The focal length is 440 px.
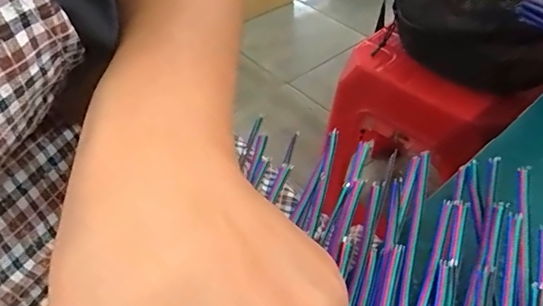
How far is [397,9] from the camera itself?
2.283 feet

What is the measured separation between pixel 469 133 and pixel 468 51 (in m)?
0.114

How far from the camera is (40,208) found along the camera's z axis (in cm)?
19.2

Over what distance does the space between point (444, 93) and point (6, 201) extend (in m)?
0.606

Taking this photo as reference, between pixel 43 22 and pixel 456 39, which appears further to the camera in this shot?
pixel 456 39

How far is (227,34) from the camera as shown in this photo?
0.710 ft

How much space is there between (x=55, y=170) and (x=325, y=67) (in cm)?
145.0

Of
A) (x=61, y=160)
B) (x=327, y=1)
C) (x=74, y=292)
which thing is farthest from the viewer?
(x=327, y=1)

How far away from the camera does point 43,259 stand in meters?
0.190

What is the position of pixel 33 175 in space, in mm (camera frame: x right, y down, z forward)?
(-102, 10, 192)

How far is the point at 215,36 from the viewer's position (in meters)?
0.207

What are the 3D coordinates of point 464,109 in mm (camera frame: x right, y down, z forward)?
(273, -62, 625)

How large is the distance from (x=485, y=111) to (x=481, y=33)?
0.106 meters

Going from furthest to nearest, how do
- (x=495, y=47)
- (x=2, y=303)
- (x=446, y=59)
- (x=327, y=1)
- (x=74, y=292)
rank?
(x=327, y=1) → (x=446, y=59) → (x=495, y=47) → (x=2, y=303) → (x=74, y=292)

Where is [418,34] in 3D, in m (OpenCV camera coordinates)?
(0.223, -0.180, 0.668)

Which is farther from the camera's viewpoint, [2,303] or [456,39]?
[456,39]

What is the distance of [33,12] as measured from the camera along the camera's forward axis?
5.06 inches

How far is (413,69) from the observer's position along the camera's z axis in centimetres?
70.9

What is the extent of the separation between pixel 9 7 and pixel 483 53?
602mm

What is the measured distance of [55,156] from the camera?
20.1 centimetres

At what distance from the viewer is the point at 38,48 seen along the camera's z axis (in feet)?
0.450

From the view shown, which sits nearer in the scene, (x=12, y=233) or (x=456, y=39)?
(x=12, y=233)

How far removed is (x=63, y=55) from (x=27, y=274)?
9.3 cm
